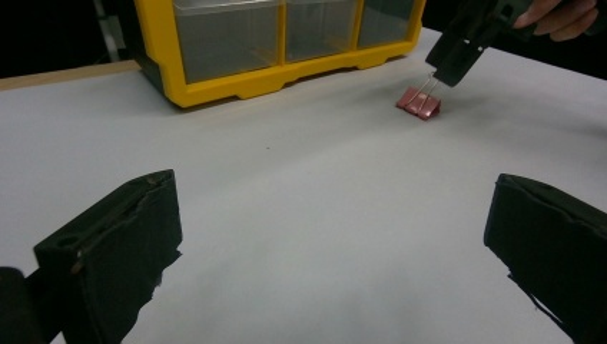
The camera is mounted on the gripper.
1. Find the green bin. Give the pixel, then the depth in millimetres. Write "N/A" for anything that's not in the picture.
N/A
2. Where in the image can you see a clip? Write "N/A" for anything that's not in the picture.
418,103
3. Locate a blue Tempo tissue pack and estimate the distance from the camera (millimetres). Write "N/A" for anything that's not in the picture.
N/A
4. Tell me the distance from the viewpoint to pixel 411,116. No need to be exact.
346 millimeters
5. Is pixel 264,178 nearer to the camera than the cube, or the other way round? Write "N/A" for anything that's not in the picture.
N/A
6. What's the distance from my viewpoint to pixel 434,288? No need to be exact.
182 millimeters
